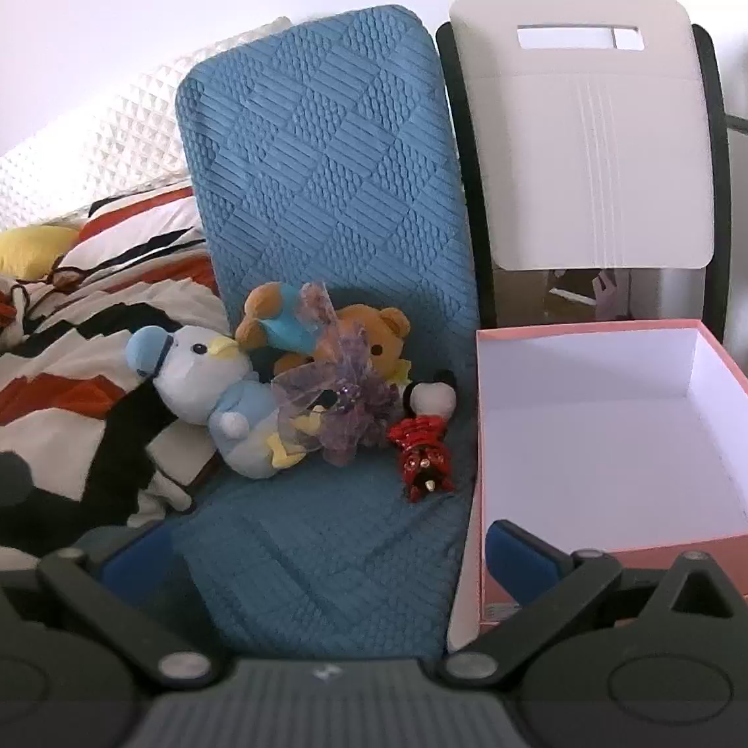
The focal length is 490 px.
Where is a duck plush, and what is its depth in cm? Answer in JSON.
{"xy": [202, 376], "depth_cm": 56.3}
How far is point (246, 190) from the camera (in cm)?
58.0
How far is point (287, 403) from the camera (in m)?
0.56
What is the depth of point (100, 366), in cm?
59.9
